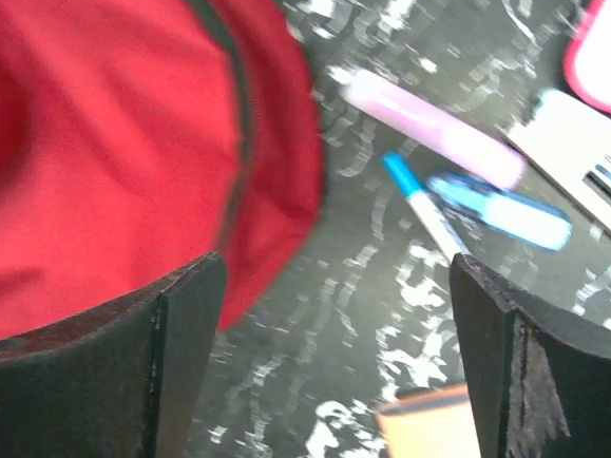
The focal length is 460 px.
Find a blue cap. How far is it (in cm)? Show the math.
Pixel: (394, 163)
Edge pixels: (388, 153), (413, 192)
Size in pixels = sqrt((413 - 388)^2 + (192 - 153)^2) = 46 px
Actual size: about 2.9 cm
Distance = focal length * actual size / size in pixels = 460 * 2.9 / 46 = 29.0 cm
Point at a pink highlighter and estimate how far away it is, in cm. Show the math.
Pixel: (472, 149)
Edge pixels: (341, 76), (520, 177)
Size in pixels = sqrt((520 - 341)^2 + (177 - 76)^2) = 206 px
Actual size: about 12.9 cm
Distance = focal length * actual size / size in pixels = 460 * 12.9 / 206 = 28.8 cm
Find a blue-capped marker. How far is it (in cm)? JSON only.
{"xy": [428, 210], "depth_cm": 28.7}
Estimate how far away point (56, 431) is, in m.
0.07
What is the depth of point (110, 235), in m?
0.29
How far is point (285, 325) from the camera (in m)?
0.33
